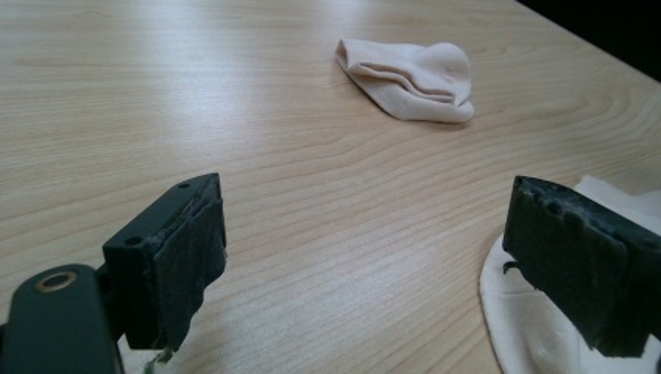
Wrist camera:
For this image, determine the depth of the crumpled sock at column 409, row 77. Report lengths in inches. 8.9 in
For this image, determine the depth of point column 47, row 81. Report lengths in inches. 6.7 in
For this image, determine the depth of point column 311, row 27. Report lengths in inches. 11.4 in
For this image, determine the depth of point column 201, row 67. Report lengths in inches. 8.3 in
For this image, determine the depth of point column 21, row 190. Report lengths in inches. 5.0 in
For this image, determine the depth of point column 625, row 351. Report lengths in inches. 2.6 in
